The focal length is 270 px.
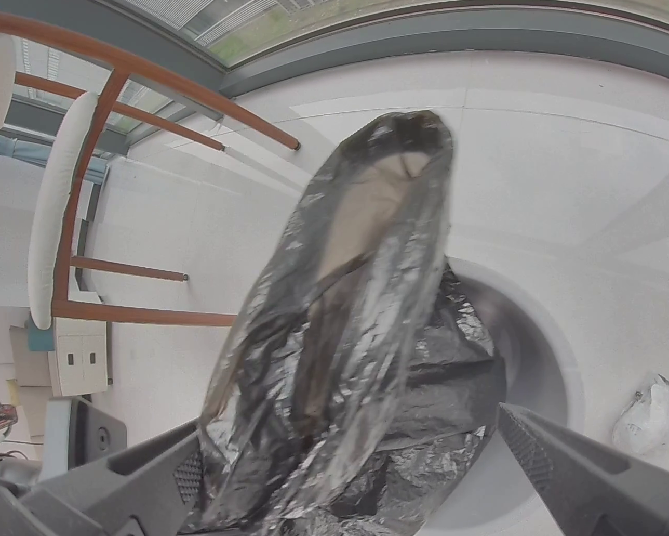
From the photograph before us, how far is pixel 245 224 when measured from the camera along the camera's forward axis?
657mm

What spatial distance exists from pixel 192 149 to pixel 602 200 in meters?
1.158

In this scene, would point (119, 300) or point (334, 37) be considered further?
point (119, 300)

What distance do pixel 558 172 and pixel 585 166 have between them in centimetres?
4.2

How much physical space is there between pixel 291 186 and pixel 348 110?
198mm

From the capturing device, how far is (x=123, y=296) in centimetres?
124.7

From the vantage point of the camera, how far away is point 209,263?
2.436 ft

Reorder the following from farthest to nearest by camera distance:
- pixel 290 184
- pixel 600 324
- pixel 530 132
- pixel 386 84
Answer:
pixel 290 184 > pixel 386 84 > pixel 530 132 > pixel 600 324

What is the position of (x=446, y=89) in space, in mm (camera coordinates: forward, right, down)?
(398, 187, -314)

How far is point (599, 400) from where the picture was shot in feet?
0.758

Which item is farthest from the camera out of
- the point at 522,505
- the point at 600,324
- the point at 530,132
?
the point at 530,132

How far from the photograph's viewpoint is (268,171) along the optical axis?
0.632 metres

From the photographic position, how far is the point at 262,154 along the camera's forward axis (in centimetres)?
65.4

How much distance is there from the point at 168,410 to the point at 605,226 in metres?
1.298

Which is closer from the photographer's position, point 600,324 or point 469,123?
point 600,324

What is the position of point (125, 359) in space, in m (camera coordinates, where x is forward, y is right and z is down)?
(1.195, -1.103, 0.456)

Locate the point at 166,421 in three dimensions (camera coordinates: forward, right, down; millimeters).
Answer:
(871, -657, 570)

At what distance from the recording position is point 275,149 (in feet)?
2.055

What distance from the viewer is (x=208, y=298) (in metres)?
0.730

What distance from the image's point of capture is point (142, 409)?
40.82 inches

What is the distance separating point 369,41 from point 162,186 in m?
1.014

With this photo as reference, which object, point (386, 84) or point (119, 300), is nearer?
point (386, 84)

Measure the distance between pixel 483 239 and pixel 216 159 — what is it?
0.785 metres
